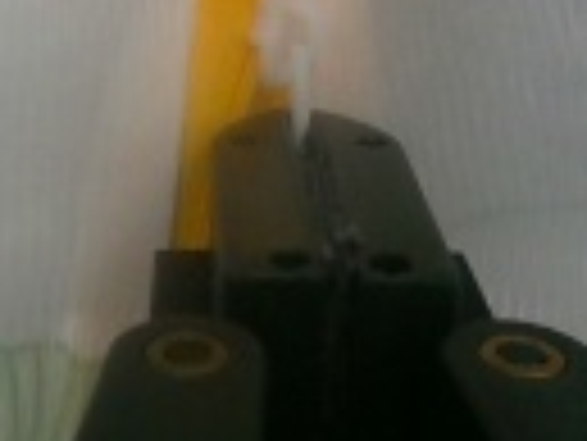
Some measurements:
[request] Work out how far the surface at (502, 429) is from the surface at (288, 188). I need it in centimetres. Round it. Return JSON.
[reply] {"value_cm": 4}
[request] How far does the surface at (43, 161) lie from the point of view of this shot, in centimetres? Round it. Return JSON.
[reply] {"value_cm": 12}
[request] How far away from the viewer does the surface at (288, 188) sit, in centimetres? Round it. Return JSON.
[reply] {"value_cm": 9}
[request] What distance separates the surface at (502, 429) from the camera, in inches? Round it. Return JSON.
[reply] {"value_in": 3}
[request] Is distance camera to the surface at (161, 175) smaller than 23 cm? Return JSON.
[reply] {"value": true}
